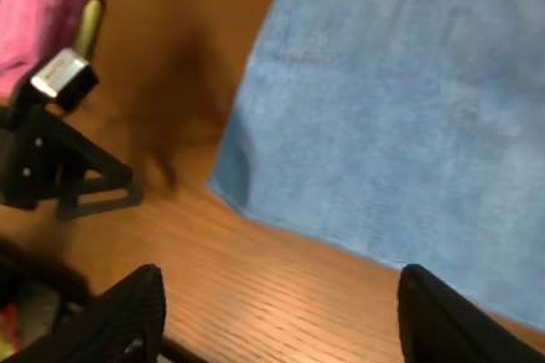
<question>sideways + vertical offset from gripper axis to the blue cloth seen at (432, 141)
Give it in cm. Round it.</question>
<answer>12 right, then 5 down</answer>
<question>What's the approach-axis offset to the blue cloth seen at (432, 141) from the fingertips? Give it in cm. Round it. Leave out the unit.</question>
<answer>21</answer>
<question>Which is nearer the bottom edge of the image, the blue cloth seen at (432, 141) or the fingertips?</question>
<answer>the fingertips</answer>
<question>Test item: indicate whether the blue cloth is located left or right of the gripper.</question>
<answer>right</answer>
